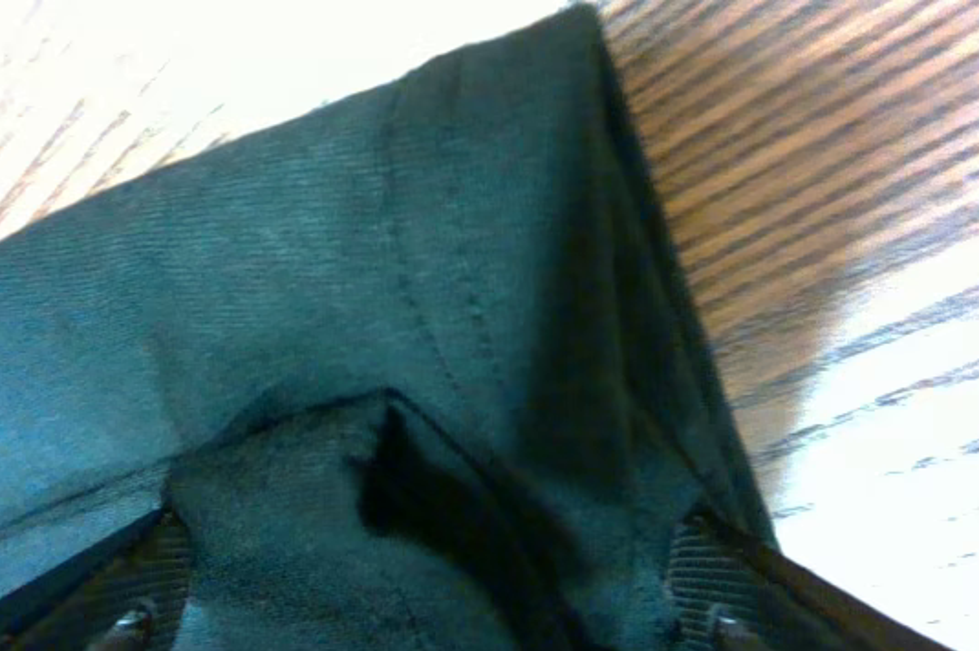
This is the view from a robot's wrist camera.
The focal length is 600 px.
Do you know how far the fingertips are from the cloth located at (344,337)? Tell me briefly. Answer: Estimated at 1.5 inches.
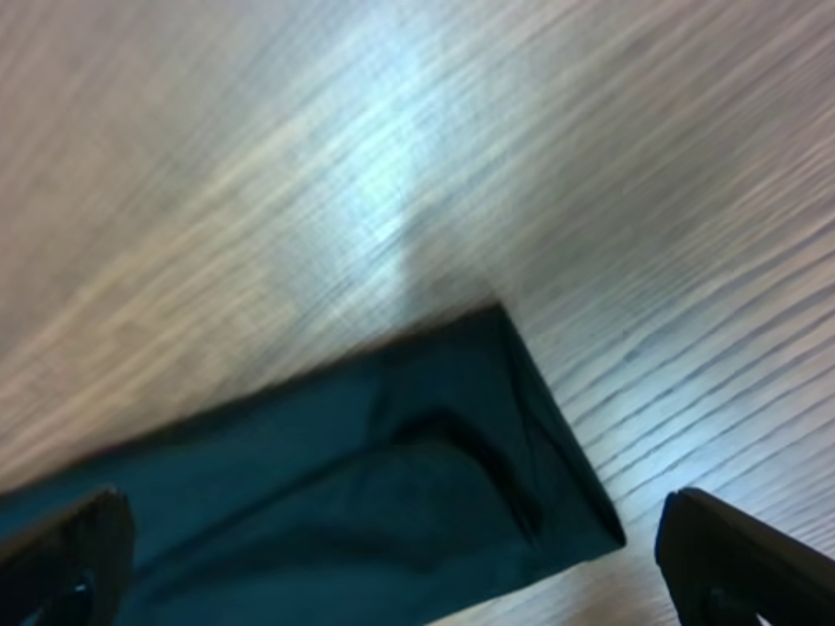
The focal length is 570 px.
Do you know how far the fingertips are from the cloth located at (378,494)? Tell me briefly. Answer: Estimated at 7.1 inches.
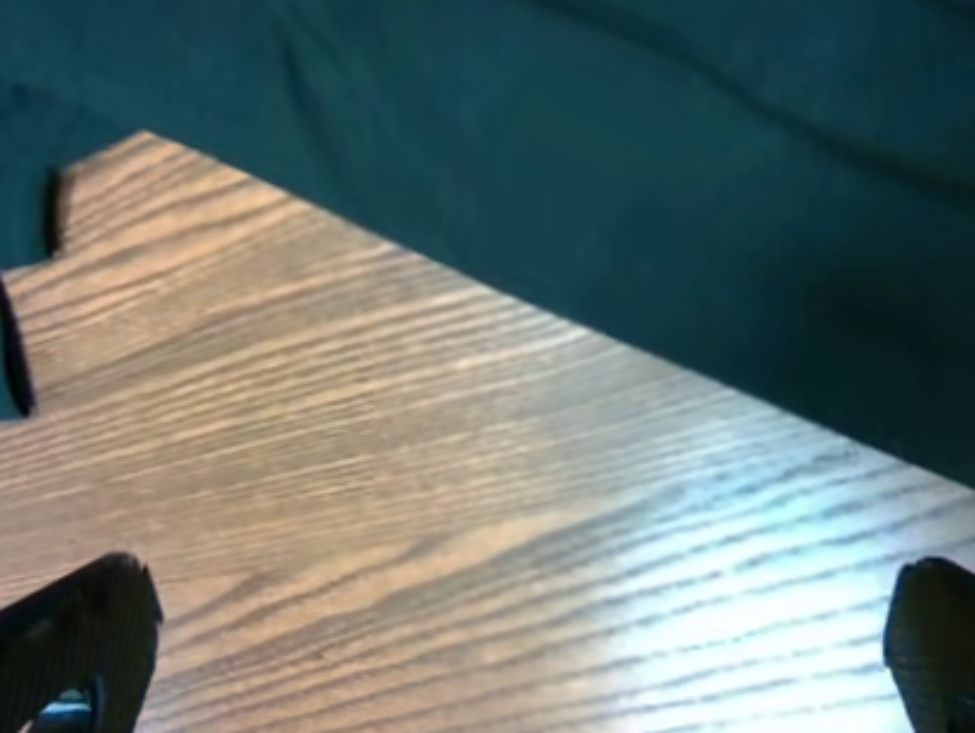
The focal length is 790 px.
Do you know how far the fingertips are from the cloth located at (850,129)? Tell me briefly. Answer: Estimated at 5.7 inches.
